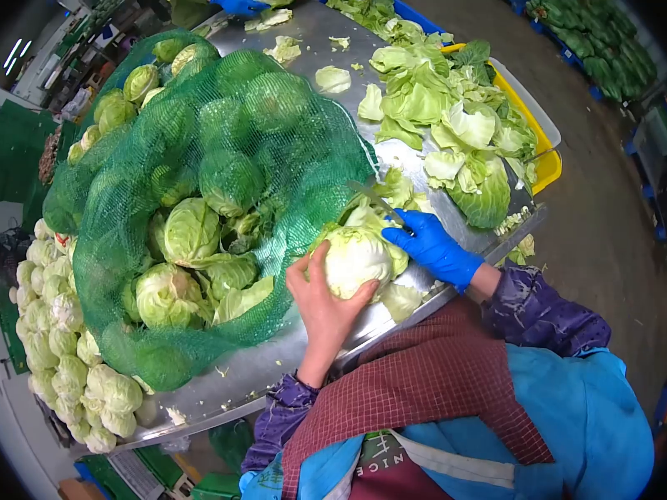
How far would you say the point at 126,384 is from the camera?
0.428m

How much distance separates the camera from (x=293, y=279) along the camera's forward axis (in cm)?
34.1

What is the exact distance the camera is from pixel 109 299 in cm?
31.8

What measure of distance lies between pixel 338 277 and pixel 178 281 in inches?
11.20

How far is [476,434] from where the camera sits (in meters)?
0.128

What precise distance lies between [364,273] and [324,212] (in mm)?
147

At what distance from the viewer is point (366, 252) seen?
0.337m

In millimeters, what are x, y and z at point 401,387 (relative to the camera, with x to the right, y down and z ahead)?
(62, 123, 202)

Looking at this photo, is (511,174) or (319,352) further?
(511,174)

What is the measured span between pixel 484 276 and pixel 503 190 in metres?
0.219

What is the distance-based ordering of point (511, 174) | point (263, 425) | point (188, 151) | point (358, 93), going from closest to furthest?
point (263, 425), point (188, 151), point (511, 174), point (358, 93)

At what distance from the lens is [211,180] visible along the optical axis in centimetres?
37.6

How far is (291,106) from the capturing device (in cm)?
39.2

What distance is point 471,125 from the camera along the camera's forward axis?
417 mm

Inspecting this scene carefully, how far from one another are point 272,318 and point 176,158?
1.036 feet

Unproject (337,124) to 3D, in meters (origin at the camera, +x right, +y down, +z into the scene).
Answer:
(0.008, -0.208, 0.389)

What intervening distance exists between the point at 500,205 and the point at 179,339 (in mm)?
590

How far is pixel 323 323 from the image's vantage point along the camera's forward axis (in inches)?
12.33

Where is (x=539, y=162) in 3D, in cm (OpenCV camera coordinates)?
(70.6, -30.2, 63.1)

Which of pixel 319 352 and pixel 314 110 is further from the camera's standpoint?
pixel 314 110

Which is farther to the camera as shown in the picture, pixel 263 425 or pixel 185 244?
pixel 185 244

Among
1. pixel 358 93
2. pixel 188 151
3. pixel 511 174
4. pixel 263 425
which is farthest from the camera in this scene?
pixel 358 93

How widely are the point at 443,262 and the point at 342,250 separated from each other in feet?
0.434
